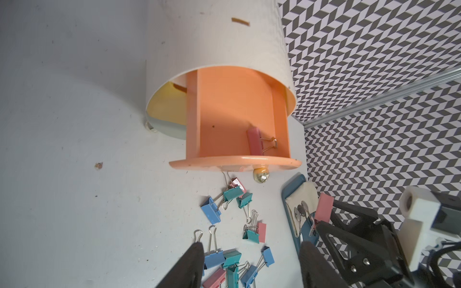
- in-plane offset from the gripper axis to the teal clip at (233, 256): Left by 2.6 centimetres, down by 30.1 centimetres
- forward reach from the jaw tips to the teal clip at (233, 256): 18.4 centimetres
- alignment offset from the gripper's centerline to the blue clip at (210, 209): Left by 7.5 centimetres, down by 18.6 centimetres
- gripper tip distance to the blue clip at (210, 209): 29.3 centimetres
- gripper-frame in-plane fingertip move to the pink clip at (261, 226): Right by 5.7 centimetres, down by 32.4 centimetres
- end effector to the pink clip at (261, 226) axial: 28.7 centimetres
